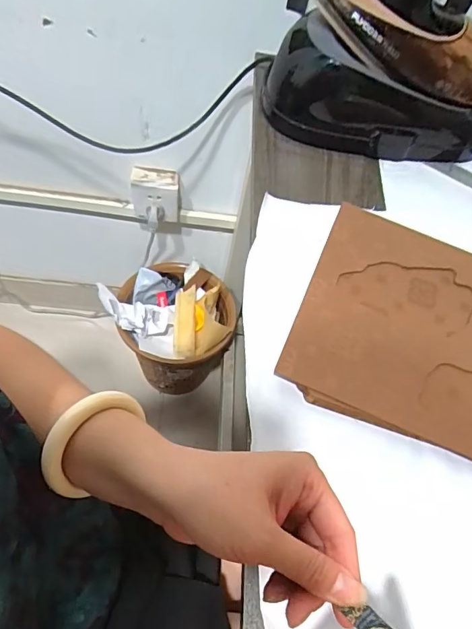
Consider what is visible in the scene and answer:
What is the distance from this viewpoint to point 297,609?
0.683 ft

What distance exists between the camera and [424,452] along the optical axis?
39.7cm

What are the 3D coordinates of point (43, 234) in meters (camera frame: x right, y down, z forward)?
(-0.437, -0.170, 1.012)

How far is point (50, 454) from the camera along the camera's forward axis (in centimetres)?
27.5

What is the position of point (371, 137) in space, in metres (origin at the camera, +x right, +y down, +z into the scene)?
(0.165, -0.209, 0.585)

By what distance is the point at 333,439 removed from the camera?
1.313ft

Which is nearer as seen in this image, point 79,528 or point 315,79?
point 79,528

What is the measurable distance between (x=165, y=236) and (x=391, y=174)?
534mm

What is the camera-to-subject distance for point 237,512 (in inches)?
8.33

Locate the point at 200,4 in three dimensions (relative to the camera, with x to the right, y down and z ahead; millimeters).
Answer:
(-49, -405, 659)

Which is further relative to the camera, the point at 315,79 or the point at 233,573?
the point at 315,79

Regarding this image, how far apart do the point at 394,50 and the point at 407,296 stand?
0.278m

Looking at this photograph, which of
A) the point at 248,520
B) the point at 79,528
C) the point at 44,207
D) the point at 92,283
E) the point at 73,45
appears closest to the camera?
the point at 248,520

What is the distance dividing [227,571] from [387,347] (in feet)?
1.072

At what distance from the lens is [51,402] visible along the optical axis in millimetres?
292

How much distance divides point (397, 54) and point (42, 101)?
53.4cm

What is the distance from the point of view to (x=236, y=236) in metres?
0.967

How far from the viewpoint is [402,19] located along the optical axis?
54.1 centimetres

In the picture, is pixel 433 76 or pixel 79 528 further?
pixel 433 76

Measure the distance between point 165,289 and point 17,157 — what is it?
14.92 inches

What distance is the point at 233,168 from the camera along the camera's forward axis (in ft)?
2.771

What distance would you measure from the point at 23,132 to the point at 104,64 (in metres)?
0.200

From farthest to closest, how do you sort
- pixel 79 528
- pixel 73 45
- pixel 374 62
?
1. pixel 73 45
2. pixel 374 62
3. pixel 79 528
